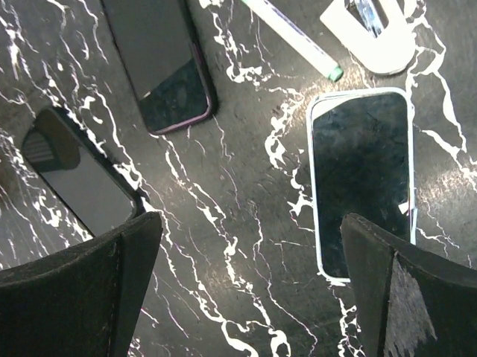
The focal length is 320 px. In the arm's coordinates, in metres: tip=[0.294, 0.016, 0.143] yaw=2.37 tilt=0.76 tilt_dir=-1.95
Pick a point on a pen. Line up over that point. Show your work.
Pen: pixel (322, 63)
Where the gripper would land: (309, 175)
Gap right in the picture ≈ 0.011 m
Gap up in the picture ≈ 0.088 m
Picture right, in the arm's axes = (cos(yaw), sin(yaw)) = (cos(2.37), sin(2.37)) = (-0.717, 0.697)
Picture up, in the arm's axes = (-sin(yaw), cos(yaw)) = (-0.697, -0.717)
Move = gap right × picture right + gap up × picture up = 0.011 × (-0.717, 0.697) + 0.088 × (-0.697, -0.717) = (-0.069, -0.055) m
New position = tip + move = (0.294, 0.016) + (-0.069, -0.055) = (0.225, -0.039) m
Distance to move = √((-0.069)² + (-0.055)²) = 0.088 m
Lined up to begin with (within 0.02 m)? 0.088 ≥ 0.02, so no
